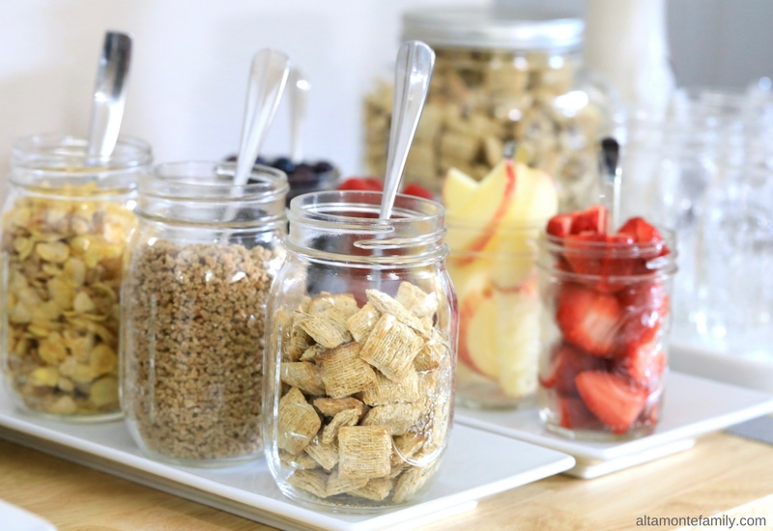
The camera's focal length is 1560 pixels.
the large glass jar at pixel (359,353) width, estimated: 3 inches.
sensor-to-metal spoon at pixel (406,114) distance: 27 inches.
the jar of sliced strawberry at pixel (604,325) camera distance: 30 inches.
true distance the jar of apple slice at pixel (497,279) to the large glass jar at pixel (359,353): 7 inches.
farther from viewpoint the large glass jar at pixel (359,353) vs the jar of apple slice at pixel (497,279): The jar of apple slice.
